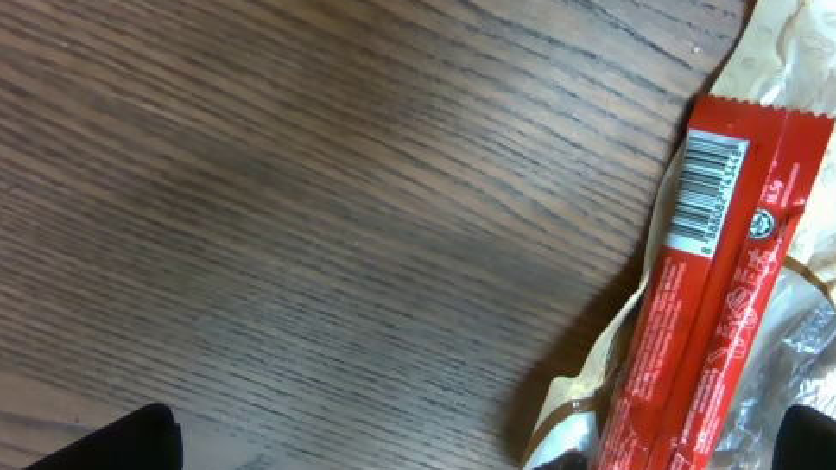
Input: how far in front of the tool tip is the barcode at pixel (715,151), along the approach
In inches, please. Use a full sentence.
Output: Measured along the approach axis, the fingertips are short of the barcode at pixel (715,151) by 2.9 inches.
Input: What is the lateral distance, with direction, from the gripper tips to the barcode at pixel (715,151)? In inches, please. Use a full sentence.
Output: The lateral move that lines the hand up with the barcode at pixel (715,151) is 2.6 inches right.
